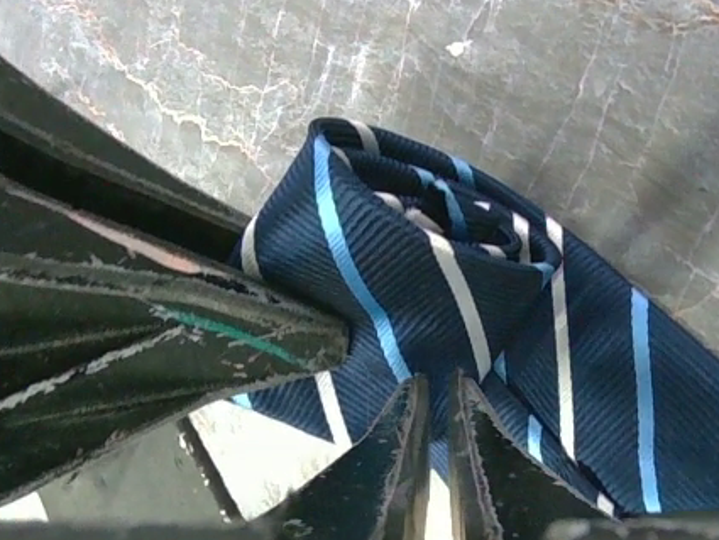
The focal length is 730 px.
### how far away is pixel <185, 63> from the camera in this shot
0.262 meters

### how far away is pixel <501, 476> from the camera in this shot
0.091 meters

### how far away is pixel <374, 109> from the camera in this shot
0.197 meters

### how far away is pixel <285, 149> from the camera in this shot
0.224 meters

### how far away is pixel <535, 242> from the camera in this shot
0.148 meters

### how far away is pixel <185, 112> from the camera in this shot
0.263 meters

